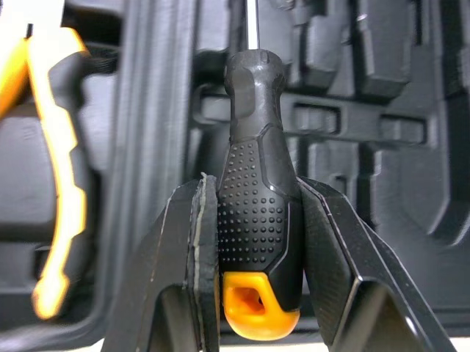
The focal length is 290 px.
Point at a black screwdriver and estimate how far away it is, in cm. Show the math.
Location: (260, 202)
Edge pixels: (224, 170), (294, 170)
Size in pixels = 294 - 224 = 70 px
Physical size: about 2.0 cm
Depth = focal length * physical size / size in pixels = 290 * 2.0 / 70 = 8.3 cm
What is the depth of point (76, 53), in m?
0.115
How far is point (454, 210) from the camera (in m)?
0.143
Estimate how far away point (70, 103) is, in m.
0.113
